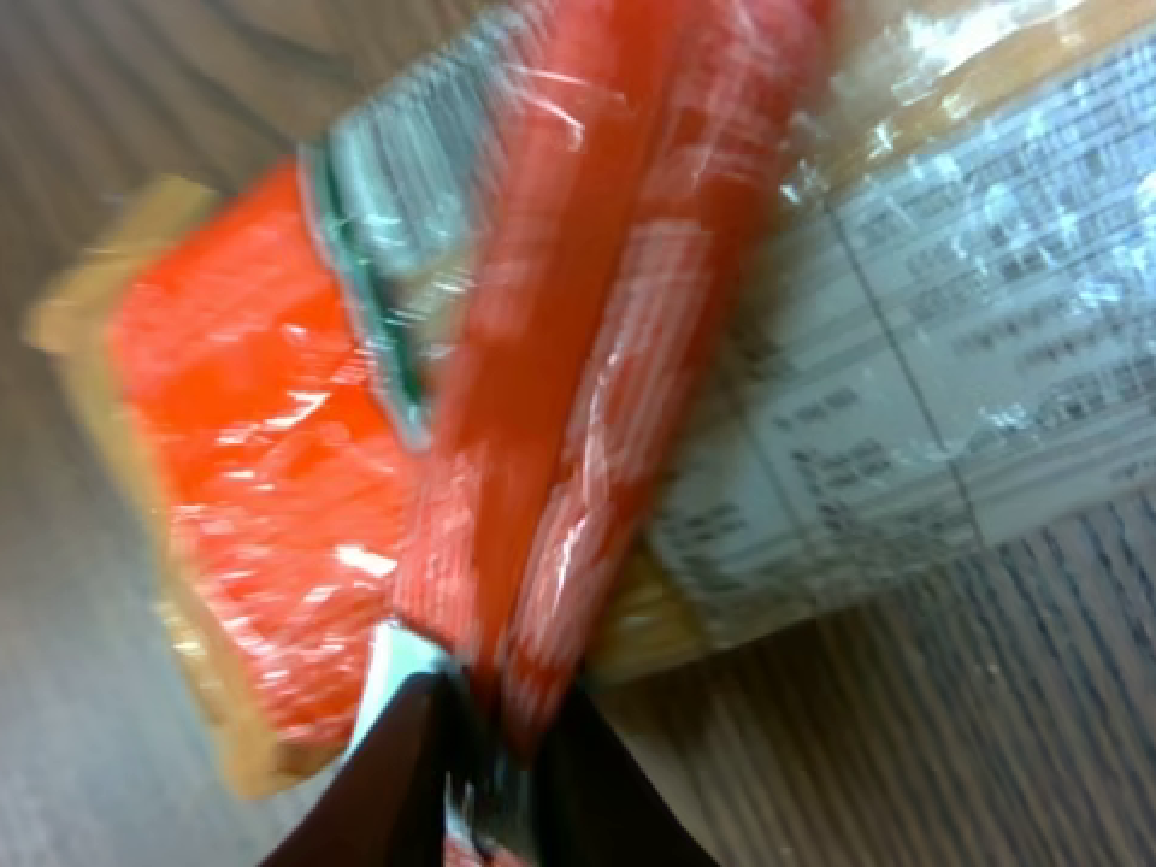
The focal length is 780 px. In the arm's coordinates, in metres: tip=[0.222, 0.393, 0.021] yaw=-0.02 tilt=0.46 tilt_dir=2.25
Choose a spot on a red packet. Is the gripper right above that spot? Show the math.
Red packet: at (579, 362)
Where the gripper would land: (499, 717)
Gap right in the image ~ 0.011 m
Gap up in the image ~ 0.043 m
Image right, in the arm's axes = (cos(yaw), sin(yaw)) = (cos(-0.02), sin(-0.02)) = (1.000, -0.020)
Image up, in the arm's axes = (-sin(yaw), cos(yaw)) = (0.020, 1.000)
Move = gap right * image right + gap up * image up = 0.011 * (1.000, -0.020) + 0.043 * (0.020, 1.000) = (0.012, 0.043) m
Goal = tip + move = (0.222, 0.393) + (0.012, 0.043) = (0.234, 0.436) m
Length of the move = sqrt(0.012**2 + 0.043**2) = 0.045 m
Lined up (within 0.02 m)? 0.045 >= 0.02, so no
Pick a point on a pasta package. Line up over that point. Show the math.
Pasta package: at (991, 266)
Where the gripper would land: (499, 717)
Gap right in the image ~ 0.049 m
Gap up in the image ~ 0.052 m
Image right, in the arm's axes = (cos(yaw), sin(yaw)) = (cos(-0.02), sin(-0.02)) = (1.000, -0.020)
Image up, in the arm's axes = (-sin(yaw), cos(yaw)) = (0.020, 1.000)
Move = gap right * image right + gap up * image up = 0.049 * (1.000, -0.020) + 0.052 * (0.020, 1.000) = (0.050, 0.051) m
Goal = tip + move = (0.222, 0.393) + (0.050, 0.051) = (0.272, 0.444) m
Length of the move = sqrt(0.050**2 + 0.051**2) = 0.071 m
Lined up before the move (within 0.02 m)? 0.071 >= 0.02, so no
